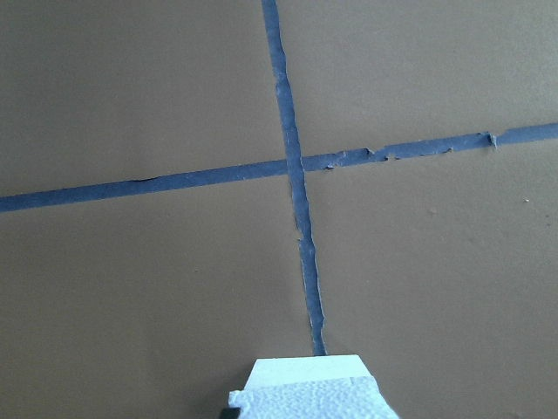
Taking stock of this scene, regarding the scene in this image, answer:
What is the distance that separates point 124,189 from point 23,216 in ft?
0.216

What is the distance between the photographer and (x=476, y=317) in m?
0.246

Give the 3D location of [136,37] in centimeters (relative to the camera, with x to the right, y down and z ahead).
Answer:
(-9.7, -11.9, 27.6)

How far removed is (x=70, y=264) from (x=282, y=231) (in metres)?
0.134

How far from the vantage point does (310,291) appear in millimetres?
249

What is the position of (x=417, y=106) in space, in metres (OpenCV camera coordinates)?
(0.090, -0.069, 0.266)

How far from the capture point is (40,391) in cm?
24.3

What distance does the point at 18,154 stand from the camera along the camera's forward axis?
0.868 feet

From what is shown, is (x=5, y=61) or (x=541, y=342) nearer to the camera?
(x=541, y=342)

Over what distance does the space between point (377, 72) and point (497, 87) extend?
0.080 m

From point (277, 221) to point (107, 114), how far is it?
13.3 centimetres

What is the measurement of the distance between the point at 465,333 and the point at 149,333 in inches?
7.52

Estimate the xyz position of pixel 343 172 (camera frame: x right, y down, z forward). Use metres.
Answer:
(0.041, -0.025, 0.260)

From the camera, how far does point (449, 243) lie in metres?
0.252

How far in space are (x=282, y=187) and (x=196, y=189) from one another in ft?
0.179

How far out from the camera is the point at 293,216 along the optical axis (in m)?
0.256

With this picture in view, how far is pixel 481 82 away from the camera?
268 mm

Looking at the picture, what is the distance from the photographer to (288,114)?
0.872ft

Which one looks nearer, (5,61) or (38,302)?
(38,302)

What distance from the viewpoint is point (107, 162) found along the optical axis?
0.263 meters

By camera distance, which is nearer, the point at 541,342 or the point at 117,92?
the point at 541,342
